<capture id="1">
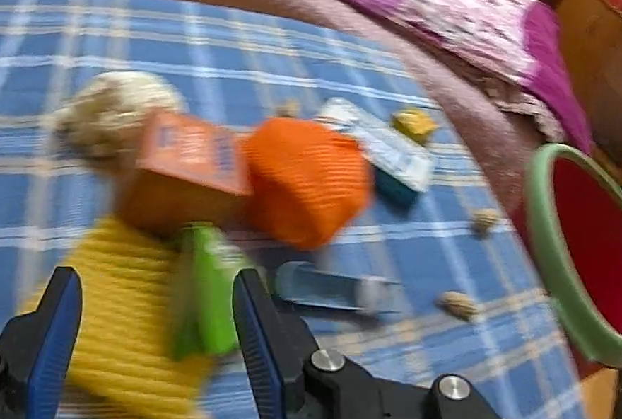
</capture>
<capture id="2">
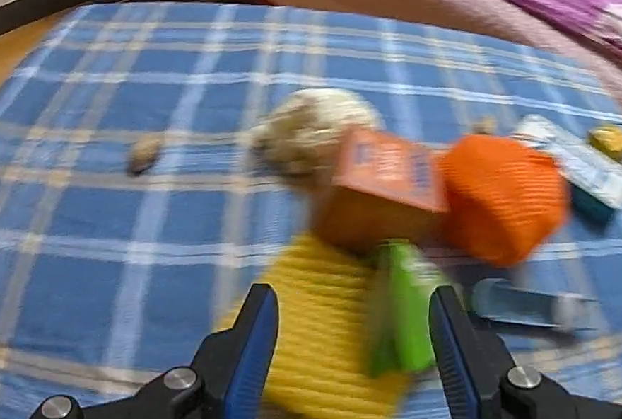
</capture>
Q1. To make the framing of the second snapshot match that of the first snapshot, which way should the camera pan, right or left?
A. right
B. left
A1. A. right

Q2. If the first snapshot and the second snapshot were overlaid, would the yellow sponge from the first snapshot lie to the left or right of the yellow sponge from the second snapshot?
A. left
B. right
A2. A. left

